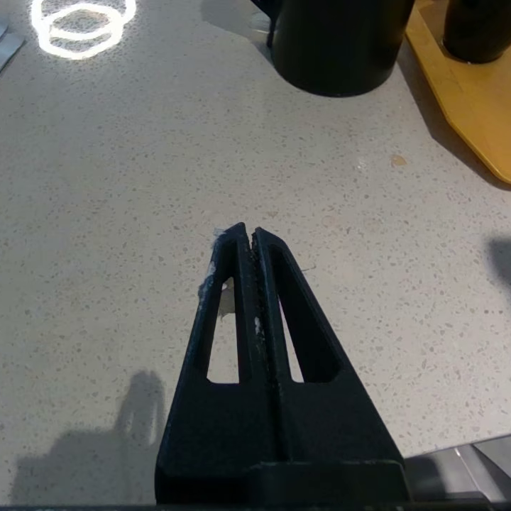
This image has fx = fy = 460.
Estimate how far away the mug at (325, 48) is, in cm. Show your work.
True span ≈ 12.6 cm
Endpoints: (270, 48), (398, 48)
Span in pixels = 398 - 270 = 128 px
Depth = focal length × true span / span in pixels = 460 × 12.6 / 128 = 45.3 cm
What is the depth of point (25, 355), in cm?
34.5
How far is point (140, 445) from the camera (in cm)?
31.4
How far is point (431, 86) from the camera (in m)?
0.441
